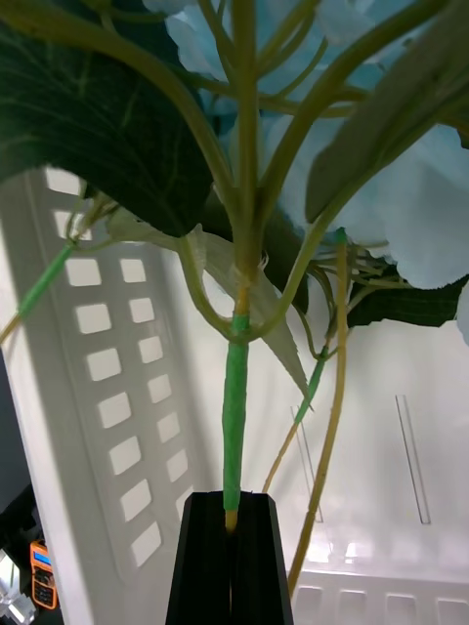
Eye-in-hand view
<question>Please determine whether the surface at [66, 333] is closer to the camera than the surface at [114, 254]. Answer in JSON.</question>
<answer>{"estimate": true}</answer>
<question>How far is the surface at [219, 388] from me, looking through this camera in centimetres? Answer in JSON.</question>
<answer>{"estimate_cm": 25.0}</answer>
<question>Quick one: the surface at [87, 441] nearer the lens than the surface at [351, 380]? Answer in JSON.</question>
<answer>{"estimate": true}</answer>
<question>What's the distance from my viewpoint to the surface at [117, 377] in centimetres? Answer in JSON.</question>
<answer>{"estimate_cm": 20.8}</answer>
<question>How far into the scene is the surface at [130, 437], counting from the camera in centimetres? Answer in JSON.</question>
<answer>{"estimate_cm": 20.8}</answer>
